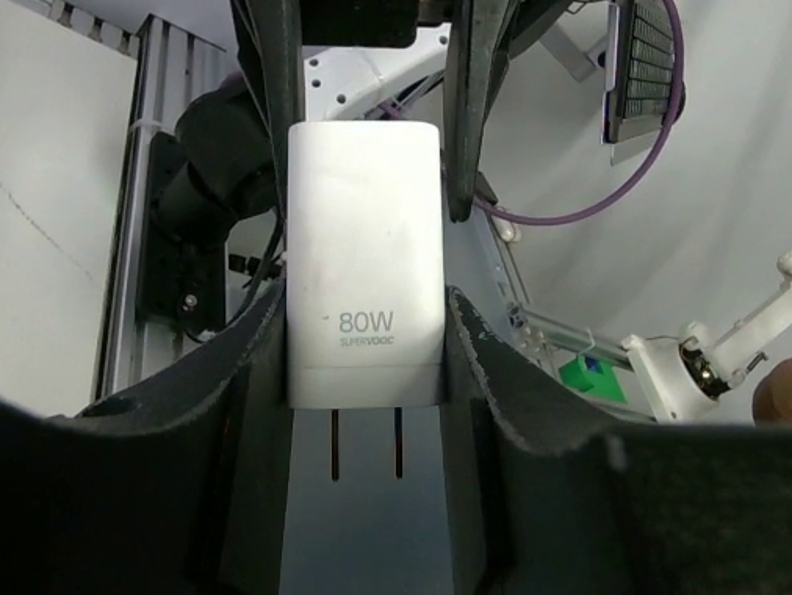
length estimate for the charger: 2.2 inches
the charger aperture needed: 1.2 inches
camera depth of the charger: 4.7 inches
